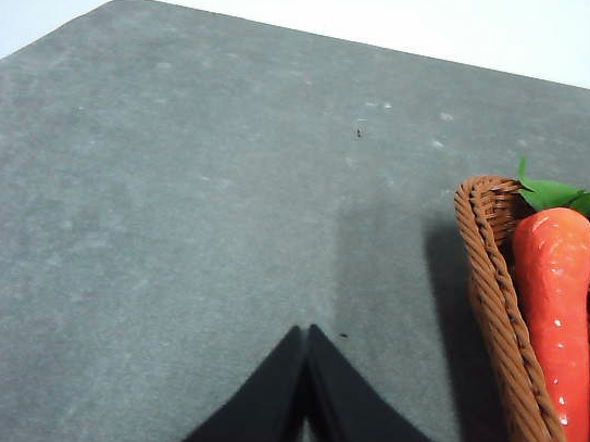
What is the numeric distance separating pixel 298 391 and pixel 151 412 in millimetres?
149

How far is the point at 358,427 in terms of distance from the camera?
3.13 inches

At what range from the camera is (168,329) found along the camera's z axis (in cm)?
25.9

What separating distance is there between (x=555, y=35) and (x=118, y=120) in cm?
59.1

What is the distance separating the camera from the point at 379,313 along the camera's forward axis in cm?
29.1

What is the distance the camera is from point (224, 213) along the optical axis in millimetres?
345

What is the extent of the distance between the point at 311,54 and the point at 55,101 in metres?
0.33

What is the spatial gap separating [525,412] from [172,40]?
554mm

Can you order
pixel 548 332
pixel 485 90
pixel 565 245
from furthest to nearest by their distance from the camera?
pixel 485 90 → pixel 565 245 → pixel 548 332

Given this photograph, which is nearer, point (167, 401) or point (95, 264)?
point (167, 401)

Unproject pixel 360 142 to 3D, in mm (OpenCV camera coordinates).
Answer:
(61, -74, 460)

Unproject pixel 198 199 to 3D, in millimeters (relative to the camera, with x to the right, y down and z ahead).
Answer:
(-69, -15, 353)

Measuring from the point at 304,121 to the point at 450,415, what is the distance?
1.025ft

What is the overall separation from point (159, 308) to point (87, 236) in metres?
0.07

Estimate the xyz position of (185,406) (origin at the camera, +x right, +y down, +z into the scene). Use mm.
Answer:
(-50, 84, 227)

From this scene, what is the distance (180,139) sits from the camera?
1.355 ft

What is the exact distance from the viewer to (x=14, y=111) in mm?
406

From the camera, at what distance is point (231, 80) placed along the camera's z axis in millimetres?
527

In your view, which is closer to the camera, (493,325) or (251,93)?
(493,325)

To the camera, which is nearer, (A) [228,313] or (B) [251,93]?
(A) [228,313]

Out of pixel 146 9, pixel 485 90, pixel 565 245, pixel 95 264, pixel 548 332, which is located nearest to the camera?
pixel 548 332

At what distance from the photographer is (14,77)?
1.485 ft

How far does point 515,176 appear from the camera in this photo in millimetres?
451
